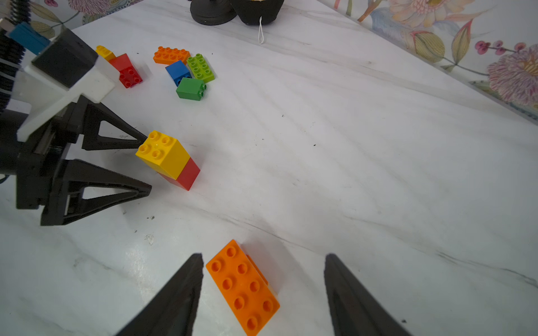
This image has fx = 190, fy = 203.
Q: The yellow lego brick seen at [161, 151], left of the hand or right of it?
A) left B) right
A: A) left
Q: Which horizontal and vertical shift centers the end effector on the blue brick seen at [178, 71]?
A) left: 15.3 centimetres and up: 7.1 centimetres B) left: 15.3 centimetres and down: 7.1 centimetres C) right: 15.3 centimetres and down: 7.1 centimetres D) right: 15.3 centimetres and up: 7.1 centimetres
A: A) left: 15.3 centimetres and up: 7.1 centimetres
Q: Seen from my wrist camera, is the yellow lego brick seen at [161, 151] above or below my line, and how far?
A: up: 0.9 centimetres
